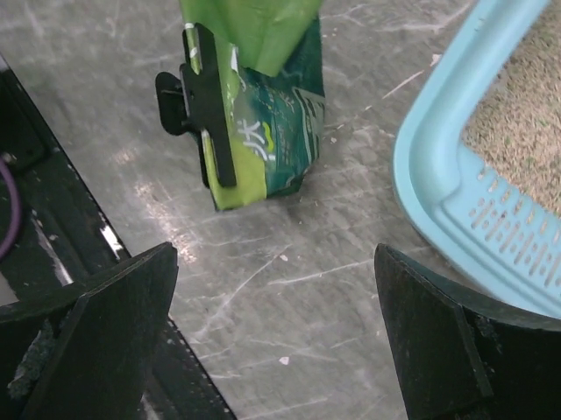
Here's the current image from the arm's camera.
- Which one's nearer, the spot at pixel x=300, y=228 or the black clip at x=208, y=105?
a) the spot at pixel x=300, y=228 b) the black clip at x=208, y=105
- b)
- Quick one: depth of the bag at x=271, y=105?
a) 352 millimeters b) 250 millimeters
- b)
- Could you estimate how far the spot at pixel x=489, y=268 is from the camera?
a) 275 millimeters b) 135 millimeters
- a)
